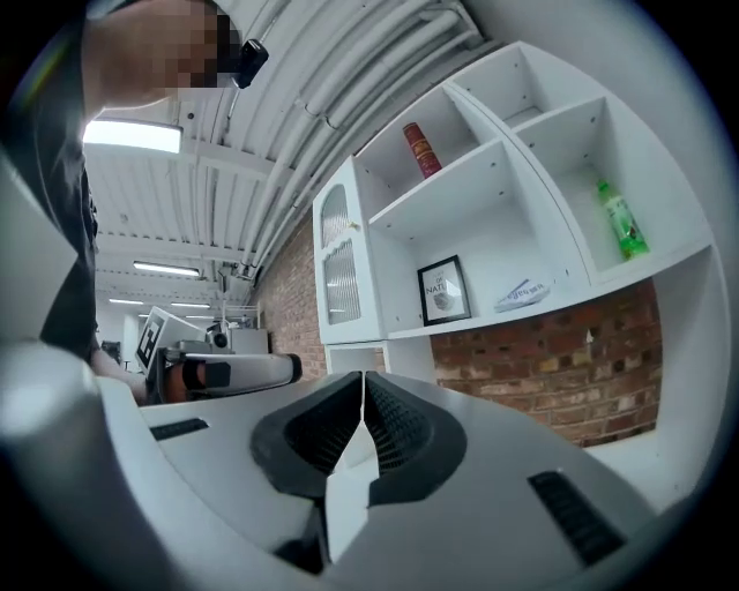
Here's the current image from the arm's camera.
Query: I'd like to know which is nearer the camera: the spot at pixel (361, 148) or the spot at pixel (476, 166).
Options: the spot at pixel (476, 166) | the spot at pixel (361, 148)
Result: the spot at pixel (476, 166)
Query: How far does the camera sit from the spot at pixel (244, 179)?
Options: 0.467 metres | 0.822 metres | 2.549 metres | 1.447 metres
Result: 1.447 metres
Query: Give me the depth of the spot at pixel (238, 149).
Options: 1.101 metres | 1.912 metres
Result: 1.101 metres
